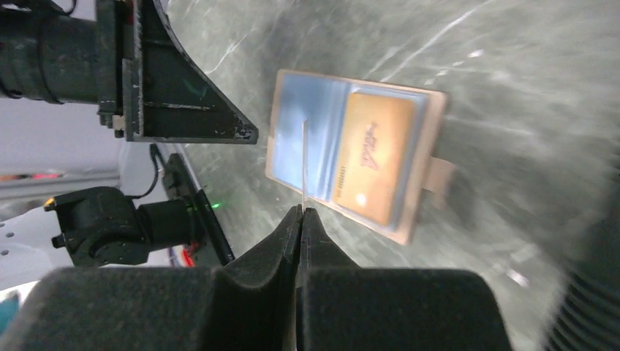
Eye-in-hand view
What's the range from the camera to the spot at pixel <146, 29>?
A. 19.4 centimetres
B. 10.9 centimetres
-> A
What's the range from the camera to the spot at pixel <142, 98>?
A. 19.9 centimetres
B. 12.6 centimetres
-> A
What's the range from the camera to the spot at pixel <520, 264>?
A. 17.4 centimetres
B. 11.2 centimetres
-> A
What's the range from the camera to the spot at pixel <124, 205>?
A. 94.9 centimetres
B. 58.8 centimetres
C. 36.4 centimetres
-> C
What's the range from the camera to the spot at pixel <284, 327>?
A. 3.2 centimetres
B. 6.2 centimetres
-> B
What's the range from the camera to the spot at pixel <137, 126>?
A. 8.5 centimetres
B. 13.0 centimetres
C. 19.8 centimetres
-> C
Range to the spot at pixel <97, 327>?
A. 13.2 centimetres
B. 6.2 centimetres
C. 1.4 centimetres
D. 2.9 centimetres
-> D
